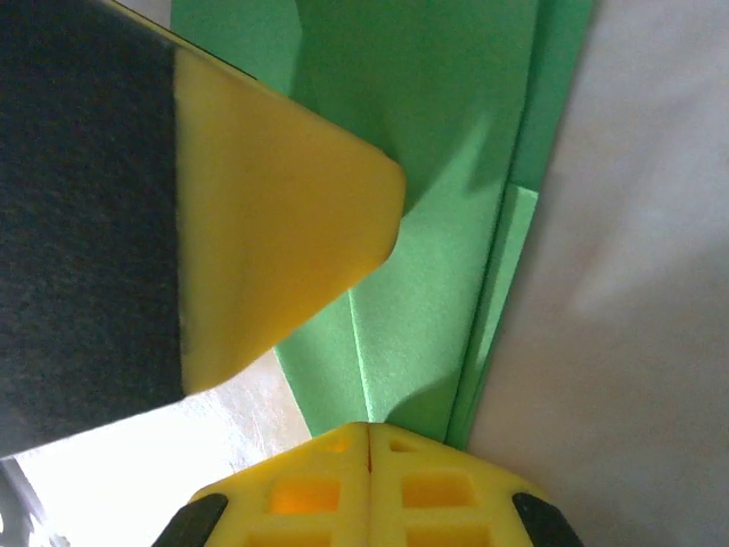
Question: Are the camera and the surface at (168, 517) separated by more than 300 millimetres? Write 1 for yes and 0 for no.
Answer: 0

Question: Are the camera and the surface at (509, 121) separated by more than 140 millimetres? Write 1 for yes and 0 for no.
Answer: 0

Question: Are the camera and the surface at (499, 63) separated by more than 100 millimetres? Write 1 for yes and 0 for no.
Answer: 0

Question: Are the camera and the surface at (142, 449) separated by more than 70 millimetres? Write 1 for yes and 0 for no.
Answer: 1

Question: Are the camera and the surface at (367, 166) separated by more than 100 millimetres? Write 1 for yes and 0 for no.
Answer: 0

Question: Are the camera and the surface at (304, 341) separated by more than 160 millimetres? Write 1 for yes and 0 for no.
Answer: 0

